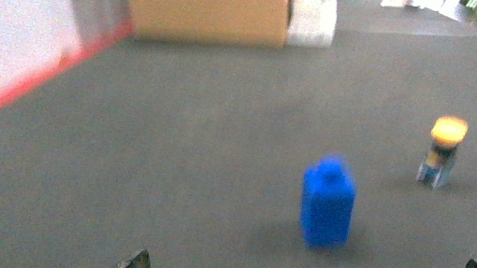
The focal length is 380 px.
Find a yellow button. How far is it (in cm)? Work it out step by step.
Location: (449, 129)
Edge pixels: (434, 126), (464, 136)
Size in pixels = √((464 - 434)² + (136 - 126)²) = 32 px
Actual size ≈ 3.8 cm
Distance = focal length · actual size / size in pixels = 380 · 3.8 / 32 = 45.1 cm
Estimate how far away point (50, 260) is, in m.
0.391
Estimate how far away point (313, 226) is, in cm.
39.3
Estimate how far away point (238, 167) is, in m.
0.551
